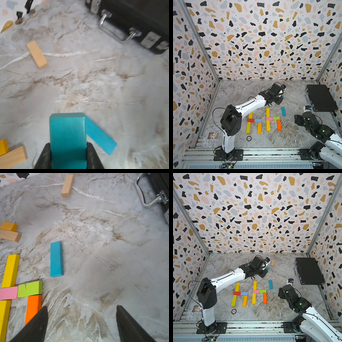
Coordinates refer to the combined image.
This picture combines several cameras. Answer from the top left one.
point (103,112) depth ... 271 millimetres
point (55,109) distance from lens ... 256 millimetres
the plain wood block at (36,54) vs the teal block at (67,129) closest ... the teal block
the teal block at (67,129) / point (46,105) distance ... 195 millimetres
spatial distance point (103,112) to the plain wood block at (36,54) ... 240 millimetres
